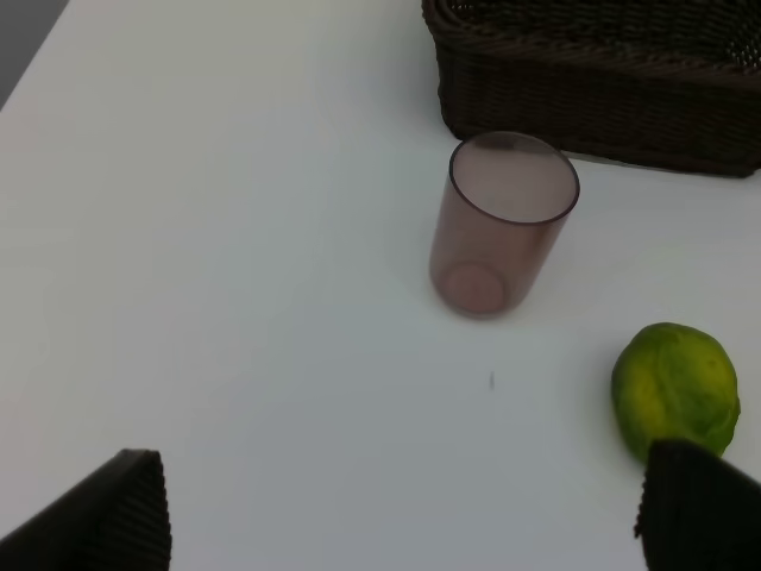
The mauve cup at 511,193: left or right of the hand? It's right for the mauve cup at 511,193.
The dark brown basket at 646,82: left or right of the hand? It's right for the dark brown basket at 646,82.
The green fruit at 674,380: left or right of the hand? It's right for the green fruit at 674,380.
how far ahead along the gripper direction is the dark brown basket at 646,82 Roughly 37.0 cm.
For alignment with the dark brown basket at 646,82, how much vertical motion in the tool frame does the gripper need? Move 1.7 cm up.
Tell me how much farther the gripper must advance to line up with the green fruit at 674,380. Something like 21.3 cm.
